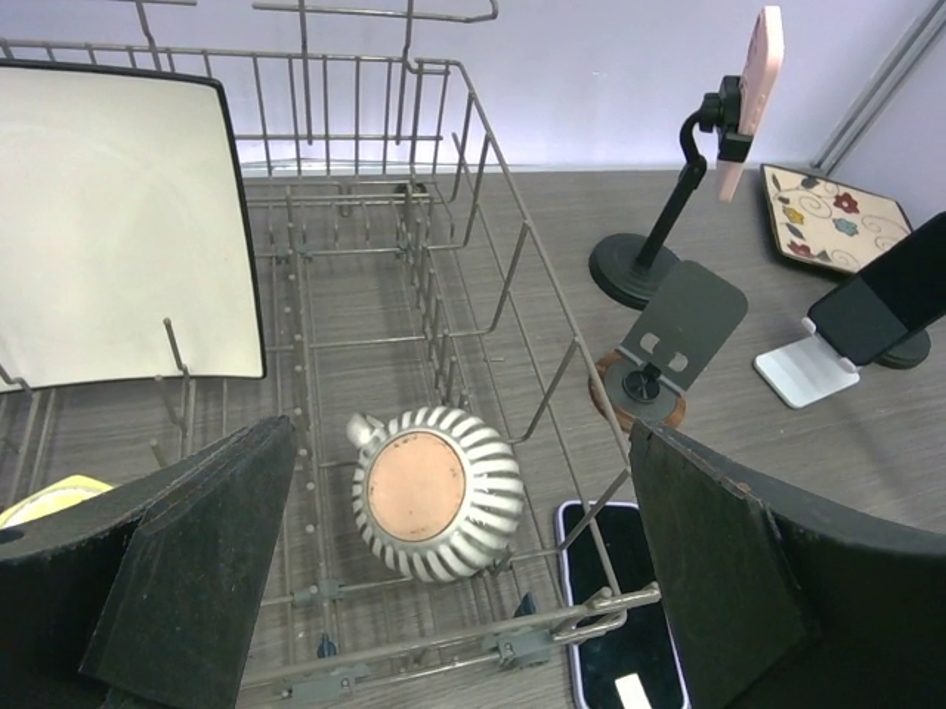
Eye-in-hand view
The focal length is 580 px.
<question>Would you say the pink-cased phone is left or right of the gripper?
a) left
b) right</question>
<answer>b)</answer>
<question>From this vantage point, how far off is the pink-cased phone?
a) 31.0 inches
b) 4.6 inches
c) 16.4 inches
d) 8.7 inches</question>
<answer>c)</answer>
